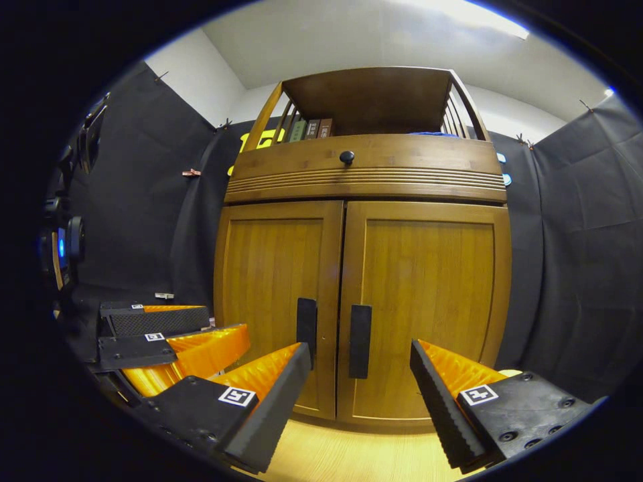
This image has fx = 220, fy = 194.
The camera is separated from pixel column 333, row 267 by 35 cm.
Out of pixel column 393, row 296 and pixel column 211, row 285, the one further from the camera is pixel column 211, row 285.
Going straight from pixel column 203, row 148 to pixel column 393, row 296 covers 130 cm.
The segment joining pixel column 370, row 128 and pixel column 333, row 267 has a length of 78 cm.
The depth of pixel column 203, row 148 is 102 cm.
